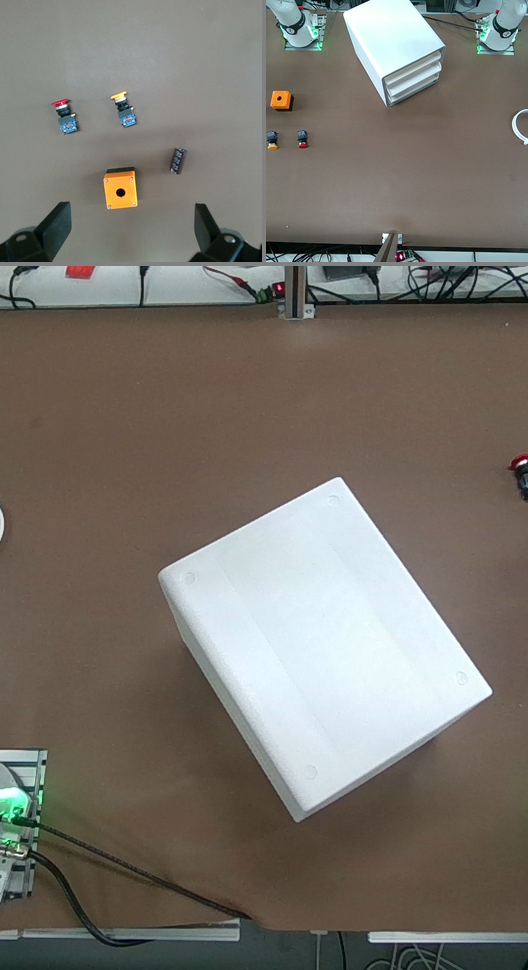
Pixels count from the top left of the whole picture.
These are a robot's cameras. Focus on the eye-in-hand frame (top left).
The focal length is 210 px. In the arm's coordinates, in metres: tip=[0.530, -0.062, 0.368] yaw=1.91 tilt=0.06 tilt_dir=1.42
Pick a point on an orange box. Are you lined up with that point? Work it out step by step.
Orange box: at (120, 190)
Going straight down, the gripper lands at: (134, 134)
Gap right in the image ≈ -0.036 m
Gap up in the image ≈ -0.128 m
Image right, in the arm's axes = (cos(yaw), sin(yaw)) = (cos(1.91), sin(1.91)) = (-0.333, 0.943)
Image up, in the arm's axes = (-sin(yaw), cos(yaw)) = (-0.943, -0.333)
Move = gap right * image right + gap up * image up = -0.036 * (-0.333, 0.943) + (-0.128) * (-0.943, -0.333) = (0.133, 0.009) m
New position = tip + move = (0.530, -0.062) + (0.133, 0.009) = (0.663, -0.053) m
Length of the move = sqrt(0.133^2 + 0.009^2) = 0.133 m
Lined up (within 0.02 m)? 0.133 >= 0.02, so no
